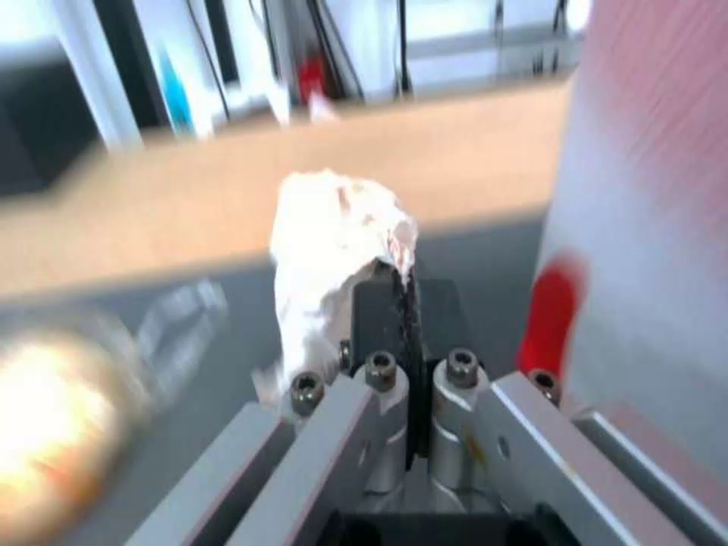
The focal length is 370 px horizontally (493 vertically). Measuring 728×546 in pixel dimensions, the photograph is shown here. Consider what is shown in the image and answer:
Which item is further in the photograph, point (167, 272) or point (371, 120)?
point (371, 120)

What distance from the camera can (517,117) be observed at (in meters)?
0.430

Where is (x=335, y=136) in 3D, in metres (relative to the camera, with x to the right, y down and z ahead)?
(-0.034, -0.115, 0.426)

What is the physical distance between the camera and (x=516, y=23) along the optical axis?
2582 mm

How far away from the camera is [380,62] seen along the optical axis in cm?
265.1

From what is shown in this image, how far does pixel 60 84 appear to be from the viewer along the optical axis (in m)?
0.450

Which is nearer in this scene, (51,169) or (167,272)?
(167,272)

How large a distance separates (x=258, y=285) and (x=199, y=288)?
45 mm

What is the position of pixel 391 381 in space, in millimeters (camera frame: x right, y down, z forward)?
(7, 21, 92)

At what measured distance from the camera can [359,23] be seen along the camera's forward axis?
8.269 feet

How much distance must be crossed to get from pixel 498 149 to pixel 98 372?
366 mm

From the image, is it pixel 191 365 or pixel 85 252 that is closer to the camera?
pixel 191 365

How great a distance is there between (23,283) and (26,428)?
184 mm

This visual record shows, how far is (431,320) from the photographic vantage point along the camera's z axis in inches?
4.29

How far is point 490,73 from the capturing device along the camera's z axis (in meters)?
2.682

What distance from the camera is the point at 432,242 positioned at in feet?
0.959

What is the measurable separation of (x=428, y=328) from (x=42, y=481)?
0.624ft
